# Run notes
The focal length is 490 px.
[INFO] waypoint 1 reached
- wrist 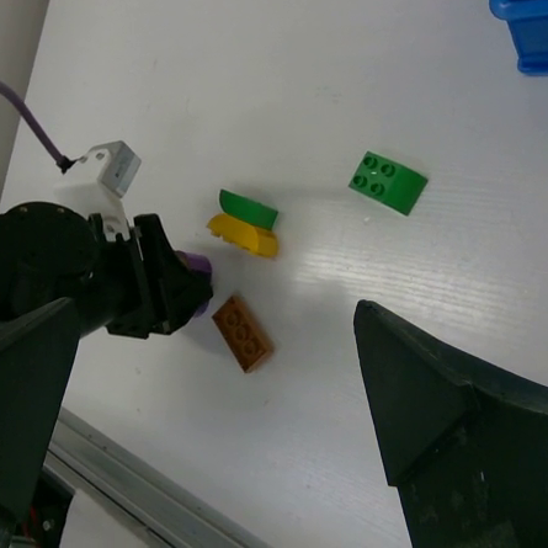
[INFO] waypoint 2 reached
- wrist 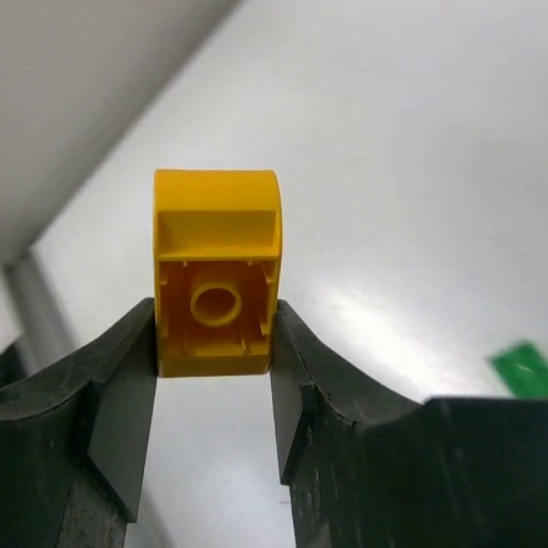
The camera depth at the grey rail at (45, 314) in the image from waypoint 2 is sixty-nine centimetres.
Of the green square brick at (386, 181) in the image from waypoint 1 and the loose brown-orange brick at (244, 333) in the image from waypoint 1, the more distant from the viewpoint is the loose brown-orange brick.
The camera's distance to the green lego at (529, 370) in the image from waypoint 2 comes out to thirty-two centimetres.
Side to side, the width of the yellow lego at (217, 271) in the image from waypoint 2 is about three centimetres.
